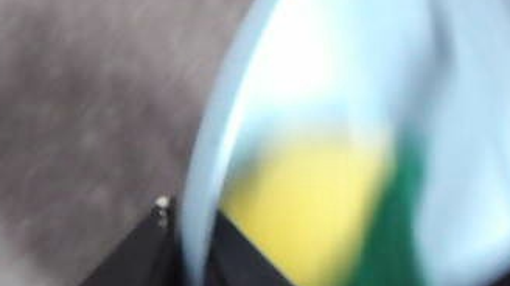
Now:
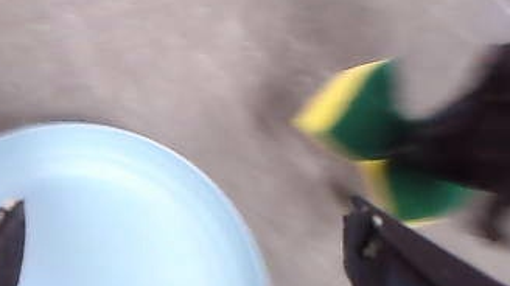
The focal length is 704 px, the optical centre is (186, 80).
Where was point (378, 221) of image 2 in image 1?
on the gripper
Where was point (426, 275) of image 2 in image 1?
on the gripper
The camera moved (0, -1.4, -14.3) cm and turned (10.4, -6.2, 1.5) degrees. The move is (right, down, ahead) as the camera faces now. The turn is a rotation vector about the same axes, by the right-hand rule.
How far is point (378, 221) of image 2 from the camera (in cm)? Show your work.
Same point in image 1: it moves with the camera, so can't triangulate
Estimated depth ≈ 11.8 cm
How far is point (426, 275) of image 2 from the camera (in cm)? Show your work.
Same point in image 1: it moves with the camera, so can't triangulate
Estimated depth ≈ 9.8 cm
